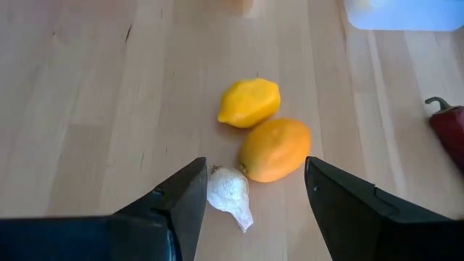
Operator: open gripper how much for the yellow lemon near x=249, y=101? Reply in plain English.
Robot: The width across the yellow lemon near x=249, y=101 works out to 6.2 cm.
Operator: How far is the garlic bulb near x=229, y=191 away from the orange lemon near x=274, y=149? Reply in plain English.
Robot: distance from the garlic bulb near x=229, y=191 to the orange lemon near x=274, y=149 is roughly 5.4 cm
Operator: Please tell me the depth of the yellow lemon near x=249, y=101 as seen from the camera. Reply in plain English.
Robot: The depth of the yellow lemon near x=249, y=101 is 23.2 cm.
